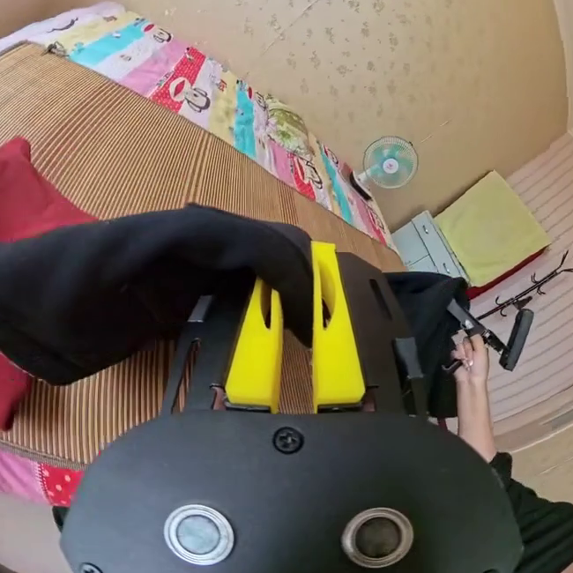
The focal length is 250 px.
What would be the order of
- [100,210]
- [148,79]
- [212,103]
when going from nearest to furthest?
[100,210]
[148,79]
[212,103]

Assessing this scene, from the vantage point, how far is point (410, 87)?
133.8 centimetres

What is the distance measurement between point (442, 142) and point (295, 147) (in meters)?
1.592

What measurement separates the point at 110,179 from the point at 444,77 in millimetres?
2266

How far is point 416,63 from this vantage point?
115.9 cm

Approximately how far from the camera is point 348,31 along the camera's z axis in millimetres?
989

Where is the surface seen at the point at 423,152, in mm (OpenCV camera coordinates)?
(1296, -1220, 1886)

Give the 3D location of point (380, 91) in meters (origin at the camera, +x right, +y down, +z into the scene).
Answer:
(0.692, -1.421, 1.378)

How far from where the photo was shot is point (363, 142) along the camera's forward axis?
5.819 feet

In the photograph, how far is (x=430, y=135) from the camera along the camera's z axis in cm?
171.7

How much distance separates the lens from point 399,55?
1.119 metres

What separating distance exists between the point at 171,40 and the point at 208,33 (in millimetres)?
239

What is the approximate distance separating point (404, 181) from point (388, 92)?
2.343 feet

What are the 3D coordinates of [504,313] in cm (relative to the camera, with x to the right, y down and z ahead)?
(233.6, 39.1, 206.2)

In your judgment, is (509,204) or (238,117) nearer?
(238,117)

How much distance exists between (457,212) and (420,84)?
1.616 m

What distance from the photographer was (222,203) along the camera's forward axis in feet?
2.256

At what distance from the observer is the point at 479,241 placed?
2154 mm

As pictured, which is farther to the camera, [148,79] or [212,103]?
[212,103]

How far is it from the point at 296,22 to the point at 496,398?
3.859 meters

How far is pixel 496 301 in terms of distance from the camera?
7.038 ft

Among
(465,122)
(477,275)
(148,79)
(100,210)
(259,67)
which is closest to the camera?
(100,210)

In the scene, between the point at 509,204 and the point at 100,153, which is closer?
the point at 100,153
